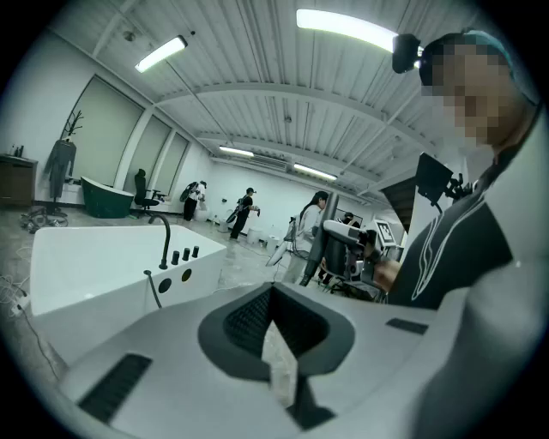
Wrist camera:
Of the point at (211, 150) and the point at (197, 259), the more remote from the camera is the point at (211, 150).
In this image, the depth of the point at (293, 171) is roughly 14.3ft.
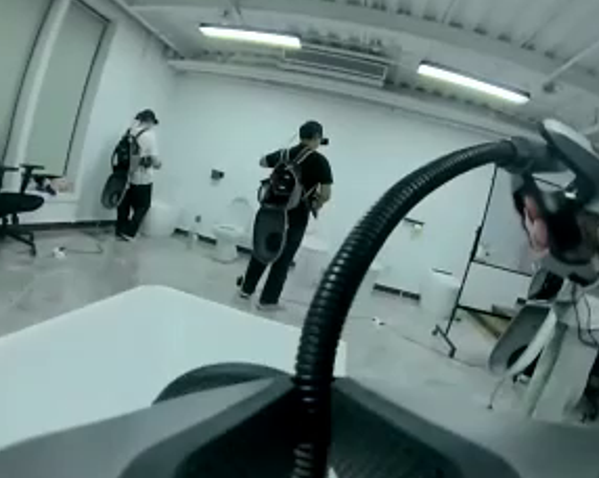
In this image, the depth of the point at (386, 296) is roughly 12.7ft.
